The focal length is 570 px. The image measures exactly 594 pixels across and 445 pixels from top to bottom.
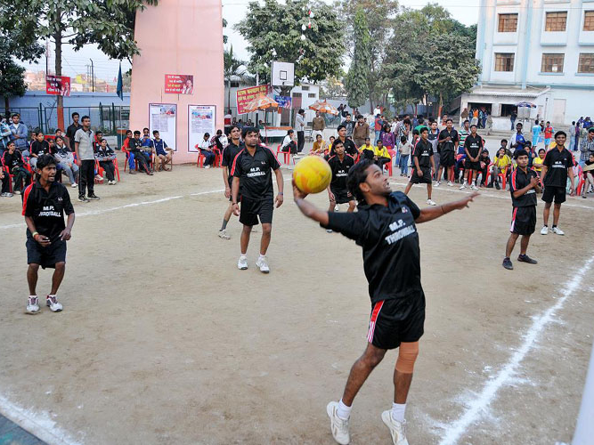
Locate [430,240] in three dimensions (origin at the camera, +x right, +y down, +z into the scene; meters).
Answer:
(2.37, 0.32, 10.14)

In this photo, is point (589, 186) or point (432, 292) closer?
point (432, 292)

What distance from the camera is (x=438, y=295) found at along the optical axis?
7121 millimetres

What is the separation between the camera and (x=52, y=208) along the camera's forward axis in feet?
20.1

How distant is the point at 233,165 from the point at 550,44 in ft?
150

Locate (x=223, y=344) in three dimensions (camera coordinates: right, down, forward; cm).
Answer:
(-72, 119, 554)

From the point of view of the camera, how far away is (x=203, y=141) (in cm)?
2041

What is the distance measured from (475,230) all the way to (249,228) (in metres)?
5.04

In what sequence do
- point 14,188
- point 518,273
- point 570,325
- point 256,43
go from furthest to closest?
point 256,43
point 14,188
point 518,273
point 570,325

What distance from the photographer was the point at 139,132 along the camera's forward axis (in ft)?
60.2

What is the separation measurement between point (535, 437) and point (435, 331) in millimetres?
1904

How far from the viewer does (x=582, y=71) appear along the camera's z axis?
45.9 metres

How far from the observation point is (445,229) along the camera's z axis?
11.1 metres

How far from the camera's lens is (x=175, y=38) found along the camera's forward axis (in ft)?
66.1

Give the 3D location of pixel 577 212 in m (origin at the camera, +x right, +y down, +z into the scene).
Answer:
(6.50, -0.24, 13.27)

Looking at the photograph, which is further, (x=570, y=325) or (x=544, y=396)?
(x=570, y=325)

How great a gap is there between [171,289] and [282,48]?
29953 millimetres

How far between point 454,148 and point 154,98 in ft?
34.4

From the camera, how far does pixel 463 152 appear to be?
57.0 ft

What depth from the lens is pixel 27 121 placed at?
28297mm

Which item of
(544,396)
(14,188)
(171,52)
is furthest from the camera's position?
(171,52)

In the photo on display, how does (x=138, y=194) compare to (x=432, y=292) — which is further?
(x=138, y=194)

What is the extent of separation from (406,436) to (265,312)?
265 cm
